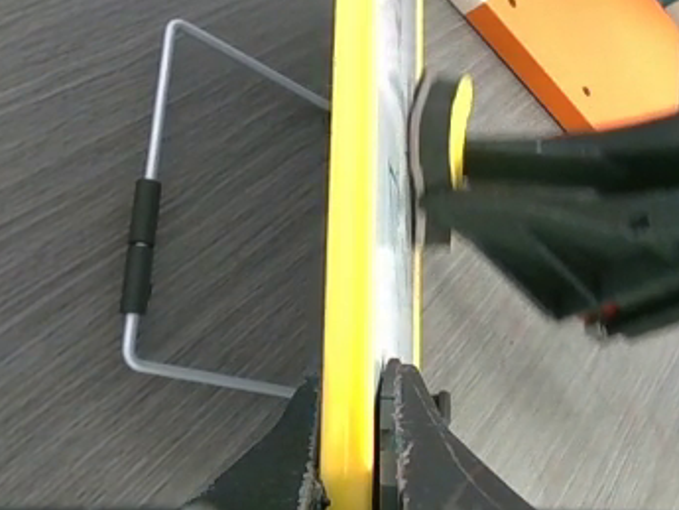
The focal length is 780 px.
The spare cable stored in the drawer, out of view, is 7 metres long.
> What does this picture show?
A gripper holds a framed board by its edge while another dark gripper presses a pad against the board's face.
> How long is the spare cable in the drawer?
The spare cable is 7 metres long.
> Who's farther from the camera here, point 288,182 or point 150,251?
point 288,182
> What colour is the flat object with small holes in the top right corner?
Orange
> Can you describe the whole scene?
A board with a bright frame is seen nearly edge-on above a grey, streaky surface, with gripper jaws at its lower end. A bent metal wire with dark sleeves sticks out on the left side. On the right, a second dark gripper holds a pad against the board, and part of another flat object shows in the top corner.
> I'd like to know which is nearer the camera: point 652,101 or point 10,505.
point 10,505
